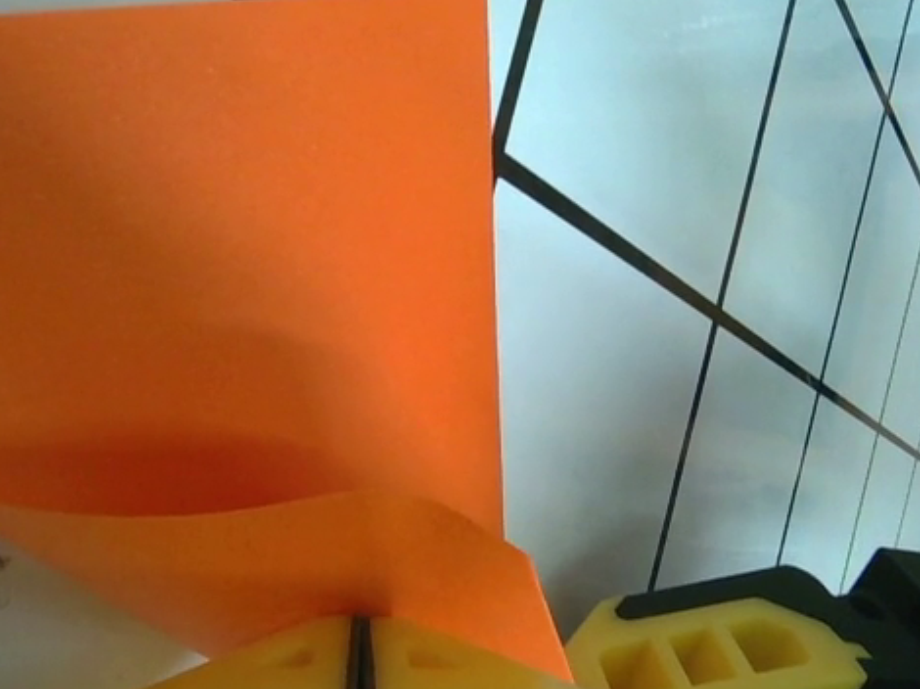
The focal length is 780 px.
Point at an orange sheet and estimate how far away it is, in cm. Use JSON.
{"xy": [130, 276], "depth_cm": 7.9}
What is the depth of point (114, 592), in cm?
8.4
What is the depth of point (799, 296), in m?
0.232
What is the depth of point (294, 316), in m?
0.094
